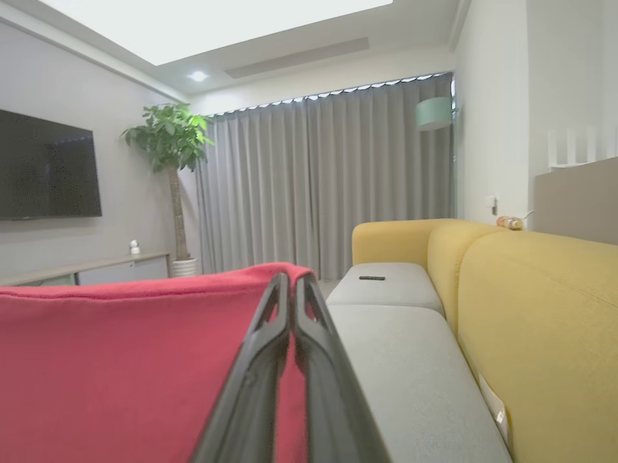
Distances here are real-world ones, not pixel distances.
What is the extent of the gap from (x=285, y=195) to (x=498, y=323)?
10.588ft

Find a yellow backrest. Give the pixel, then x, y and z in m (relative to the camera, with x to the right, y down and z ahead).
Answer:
(571,321), at (0.380, 0.130, 0.460)

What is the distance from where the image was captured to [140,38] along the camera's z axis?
2.609 m

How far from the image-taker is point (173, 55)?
116.65 inches

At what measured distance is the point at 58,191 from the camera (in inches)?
88.30

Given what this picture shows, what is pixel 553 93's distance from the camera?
139.9 centimetres

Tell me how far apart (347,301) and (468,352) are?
54.9 centimetres

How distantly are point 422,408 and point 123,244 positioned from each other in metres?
3.056

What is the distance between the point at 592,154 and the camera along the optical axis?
1.301m

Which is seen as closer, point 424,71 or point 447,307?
point 447,307

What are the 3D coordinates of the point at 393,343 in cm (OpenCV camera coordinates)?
(26.0, 34.4, 96.6)

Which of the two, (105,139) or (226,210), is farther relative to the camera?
(226,210)

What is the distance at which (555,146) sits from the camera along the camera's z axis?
1.348 metres

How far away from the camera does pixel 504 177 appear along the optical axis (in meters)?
1.768

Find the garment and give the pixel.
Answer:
(70,373)

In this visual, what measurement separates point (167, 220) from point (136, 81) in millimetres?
1444

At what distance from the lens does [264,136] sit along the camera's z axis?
387.1cm

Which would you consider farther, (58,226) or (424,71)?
(424,71)

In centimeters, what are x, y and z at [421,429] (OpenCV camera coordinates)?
(21.4, 37.5, 57.8)

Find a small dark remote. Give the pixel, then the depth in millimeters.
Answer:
[371, 278], 1866 millimeters
